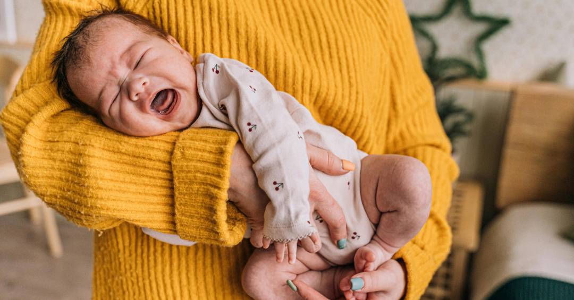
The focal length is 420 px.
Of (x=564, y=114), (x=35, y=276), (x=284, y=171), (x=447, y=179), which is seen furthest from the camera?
(x=35, y=276)

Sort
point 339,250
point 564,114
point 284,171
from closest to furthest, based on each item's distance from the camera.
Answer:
1. point 284,171
2. point 339,250
3. point 564,114

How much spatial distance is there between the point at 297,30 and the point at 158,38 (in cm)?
28

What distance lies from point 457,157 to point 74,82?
5.95 ft

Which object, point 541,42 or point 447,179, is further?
point 541,42

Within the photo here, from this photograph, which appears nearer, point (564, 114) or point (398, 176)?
point (398, 176)

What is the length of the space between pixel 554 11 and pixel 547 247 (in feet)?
3.69

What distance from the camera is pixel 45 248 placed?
2982mm

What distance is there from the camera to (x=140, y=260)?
0.85m

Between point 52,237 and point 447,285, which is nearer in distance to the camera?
point 447,285

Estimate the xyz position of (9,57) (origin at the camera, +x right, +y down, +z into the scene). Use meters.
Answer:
(-1.79, -0.60, 2.74)

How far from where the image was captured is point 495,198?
2.24m

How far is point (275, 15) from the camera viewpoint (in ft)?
2.93

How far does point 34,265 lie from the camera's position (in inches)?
110

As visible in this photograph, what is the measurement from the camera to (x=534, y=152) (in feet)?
6.56

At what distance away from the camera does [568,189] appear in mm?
2014

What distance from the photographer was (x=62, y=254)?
9.57 feet

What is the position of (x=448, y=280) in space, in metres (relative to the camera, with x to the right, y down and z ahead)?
(0.79, 0.64, 2.06)

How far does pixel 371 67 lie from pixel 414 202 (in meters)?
0.33

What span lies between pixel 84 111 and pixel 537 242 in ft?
5.64

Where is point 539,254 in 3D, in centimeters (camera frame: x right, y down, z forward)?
(96, 40, 161)

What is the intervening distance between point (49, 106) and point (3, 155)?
231 centimetres

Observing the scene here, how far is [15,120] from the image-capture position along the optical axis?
0.76 m
